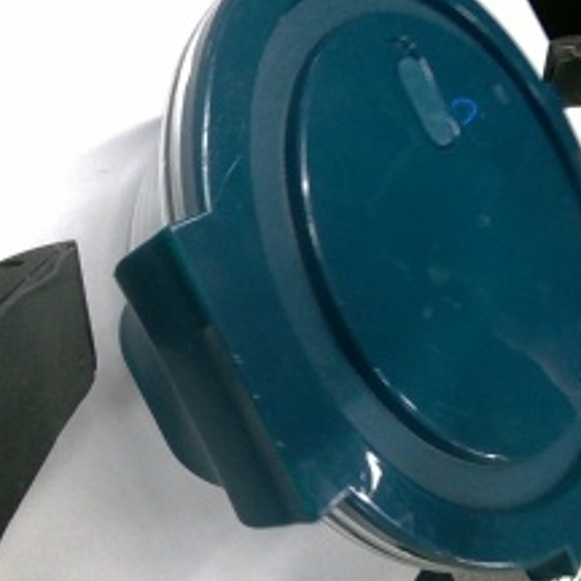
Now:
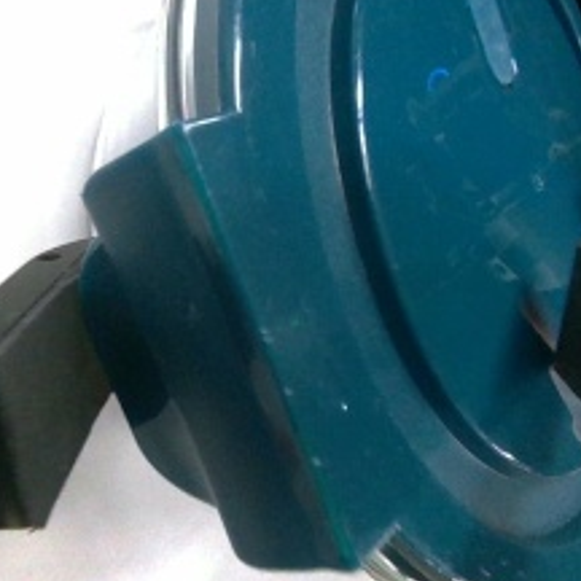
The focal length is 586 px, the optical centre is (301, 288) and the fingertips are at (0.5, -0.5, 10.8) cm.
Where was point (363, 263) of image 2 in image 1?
[317, 303]
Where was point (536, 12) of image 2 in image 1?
[480, 73]
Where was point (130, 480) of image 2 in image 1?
[176, 486]
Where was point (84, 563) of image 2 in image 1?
[144, 556]
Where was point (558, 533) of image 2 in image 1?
[523, 507]
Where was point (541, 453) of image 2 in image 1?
[498, 442]
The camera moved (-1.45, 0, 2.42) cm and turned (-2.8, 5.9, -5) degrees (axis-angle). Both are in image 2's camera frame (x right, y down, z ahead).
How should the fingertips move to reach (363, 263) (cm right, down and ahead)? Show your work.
Same point in image 1: (317, 303)
Lens distortion: small
Corrected for the turn = (317, 303) rotated by (2.8, -5.9, 5) degrees = (257, 273)
Shift in x = 257 - 363 = -106 px
Pixels from centre = 257 - 301 = -44 px
Depth = (focal length * move right - pixels from centre * move ahead) / shift = (586 * (-1.45) - (-44) * 2.42) / (-106) = (-849.7 - (-106.48)) / (-106) = -743.22 / (-106) = 7.0 cm
Right of the camera = (x - centre x) * depth / focal length = (363 - 301) * 7.0 / 586 = 0.7 cm
Down from the camera = (y - centre y) * depth / focal length = (263 - 288) * 7.0 / 586 = -0.3 cm
From the fingertips = (right, down, depth) - fingertips = (0.7, -0.3, 7.0) - (0.5, -0.5, 10.8) = (0.2, 0.2, -3.8) cm
Between the fingers? maybe
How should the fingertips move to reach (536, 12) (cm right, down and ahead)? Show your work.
Same point in image 1: (480, 73)
Lens distortion: small
Corrected for the turn = (480, 73) rotated by (2.8, -5.9, 5) degrees = (437, 60)
Shift in x = 437 - 536 = -99 px
Pixels from centre = 437 - 301 = 136 px
Depth = (focal length * move right - pixels from centre * move ahead) / shift = (586 * (-1.45) - 136 * 2.42) / (-99) = (-849.7 - 329.12) / (-99) = -1178.82 / (-99) = 11.9 cm
Right of the camera = (x - centre x) * depth / focal length = (536 - 301) * 11.9 / 586 = 4.8 cm
Down from the camera = (y - centre y) * depth / focal length = (12 - 288) * 11.9 / 586 = -5.6 cm
From the fingertips = (right, down, depth) - fingertips = (4.8, -5.6, 11.9) - (0.5, -0.5, 10.8) = (4.3, -5.1, 1.1) cm
Between the fingers? no
